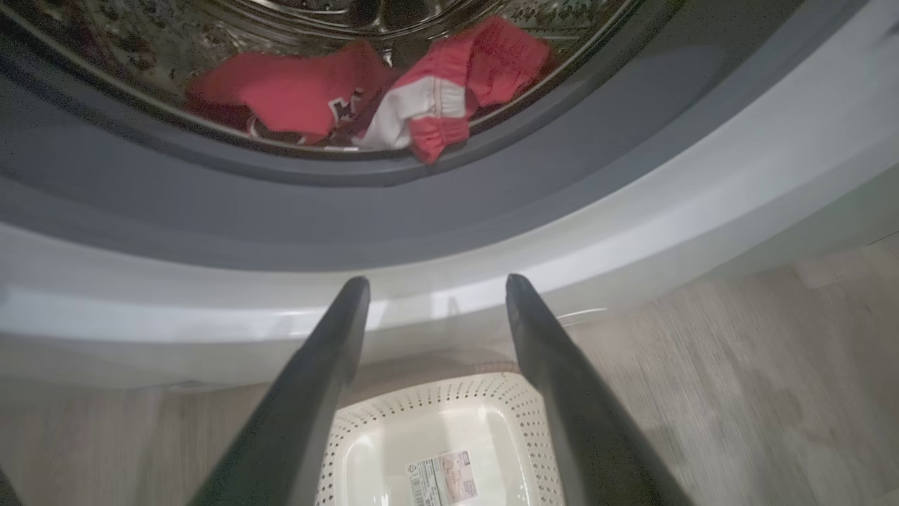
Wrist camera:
Does a 7 cm opening suffice to grasp the red garment at 479,67 across its width?
A. Yes
B. No
=> A. Yes
What's the end-to-end length of the red garment at 479,67?
A. 11.3 cm
B. 21.4 cm
=> A. 11.3 cm
